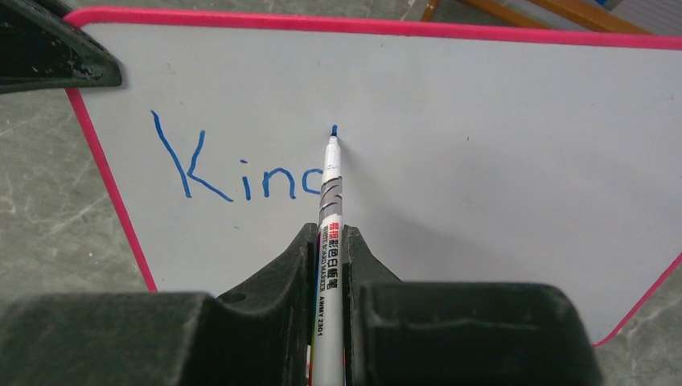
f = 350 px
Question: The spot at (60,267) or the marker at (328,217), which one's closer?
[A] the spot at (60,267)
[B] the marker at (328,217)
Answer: B

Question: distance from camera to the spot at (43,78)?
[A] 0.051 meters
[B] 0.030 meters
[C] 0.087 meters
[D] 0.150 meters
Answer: D

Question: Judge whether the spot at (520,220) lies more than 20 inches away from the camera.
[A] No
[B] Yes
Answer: A

